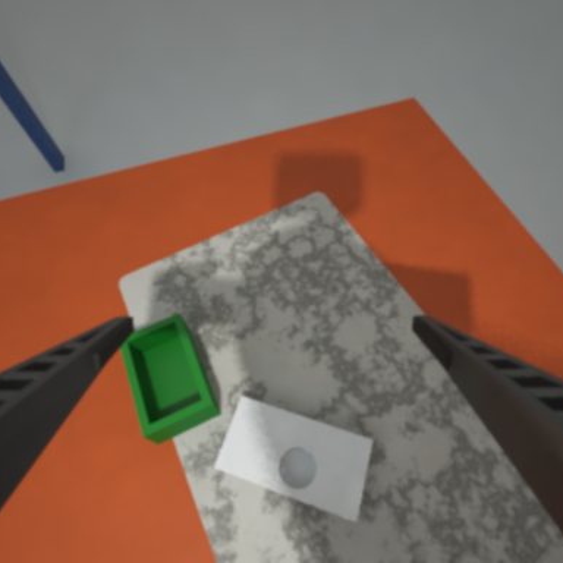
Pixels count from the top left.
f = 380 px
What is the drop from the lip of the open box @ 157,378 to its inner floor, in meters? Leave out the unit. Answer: 0.026
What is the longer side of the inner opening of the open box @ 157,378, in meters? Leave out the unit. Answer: 0.069
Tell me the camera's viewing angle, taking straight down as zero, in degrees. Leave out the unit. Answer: 32
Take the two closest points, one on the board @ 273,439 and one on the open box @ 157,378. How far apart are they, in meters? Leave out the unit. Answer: 0.013
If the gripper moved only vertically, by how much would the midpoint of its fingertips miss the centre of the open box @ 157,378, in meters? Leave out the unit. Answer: 0.099
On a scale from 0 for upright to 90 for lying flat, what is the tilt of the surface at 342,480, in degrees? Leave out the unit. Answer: 90
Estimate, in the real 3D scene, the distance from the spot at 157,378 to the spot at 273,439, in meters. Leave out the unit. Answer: 0.107
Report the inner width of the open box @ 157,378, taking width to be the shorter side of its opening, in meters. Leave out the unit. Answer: 0.039
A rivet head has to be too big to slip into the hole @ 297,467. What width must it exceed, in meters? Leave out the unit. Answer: 0.026
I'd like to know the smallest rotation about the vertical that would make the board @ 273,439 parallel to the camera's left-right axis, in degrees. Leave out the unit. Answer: 19
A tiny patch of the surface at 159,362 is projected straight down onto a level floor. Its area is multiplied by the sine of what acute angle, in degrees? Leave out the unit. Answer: 90
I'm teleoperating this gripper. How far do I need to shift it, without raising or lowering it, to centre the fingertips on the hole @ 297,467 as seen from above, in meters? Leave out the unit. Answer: 0.035
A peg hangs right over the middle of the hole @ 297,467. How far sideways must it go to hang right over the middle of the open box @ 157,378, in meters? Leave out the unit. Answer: 0.118
